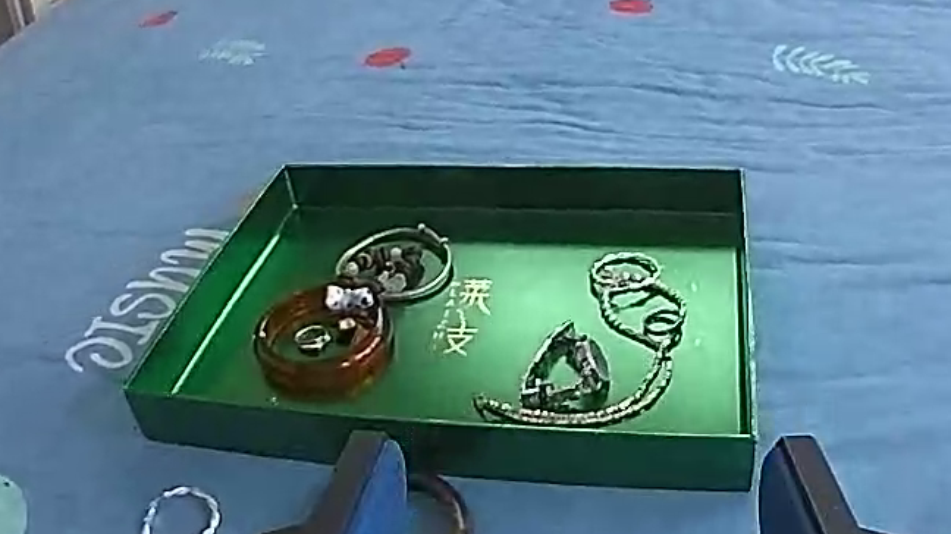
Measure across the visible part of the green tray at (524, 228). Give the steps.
Real span ~ 31.2 cm
Opposite edges: (170, 318), (750, 330)
Span in the image = sqrt((750 - 170)**2 + (330 - 318)**2) = 580 px
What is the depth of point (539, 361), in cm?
44.2
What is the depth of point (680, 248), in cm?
52.8
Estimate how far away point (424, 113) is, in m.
0.71
